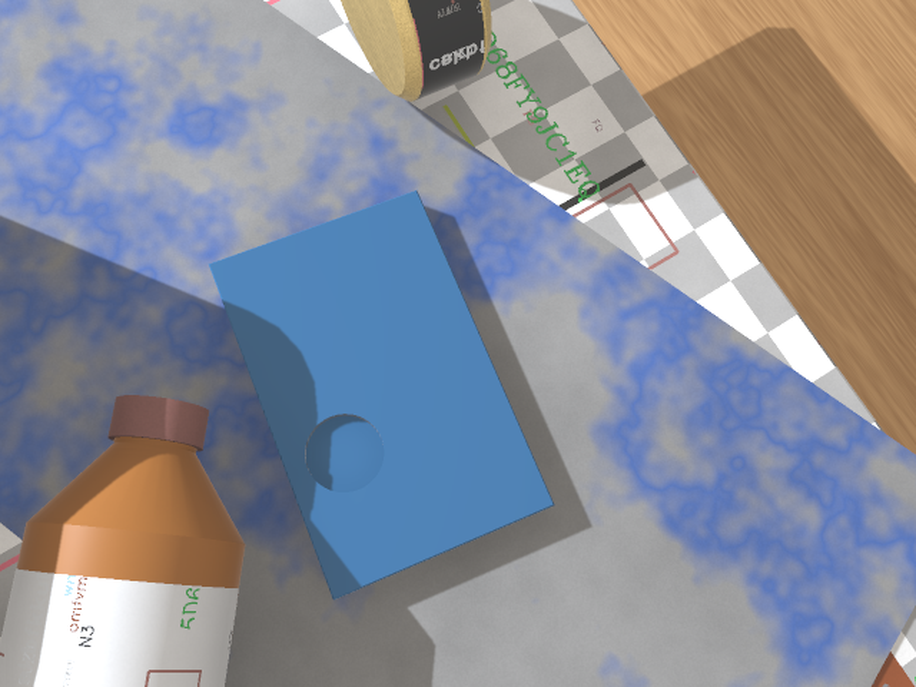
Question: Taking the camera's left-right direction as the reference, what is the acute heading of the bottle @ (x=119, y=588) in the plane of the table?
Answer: 85 deg

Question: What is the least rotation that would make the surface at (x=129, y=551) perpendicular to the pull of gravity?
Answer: 13 deg

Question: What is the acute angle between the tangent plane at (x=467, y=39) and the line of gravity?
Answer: 18 deg

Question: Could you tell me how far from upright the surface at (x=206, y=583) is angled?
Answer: 35 deg

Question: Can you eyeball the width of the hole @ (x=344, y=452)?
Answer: 2.8 cm

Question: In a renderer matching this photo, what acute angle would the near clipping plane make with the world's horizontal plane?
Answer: 16 deg

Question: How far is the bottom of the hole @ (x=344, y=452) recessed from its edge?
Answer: 0.4 cm

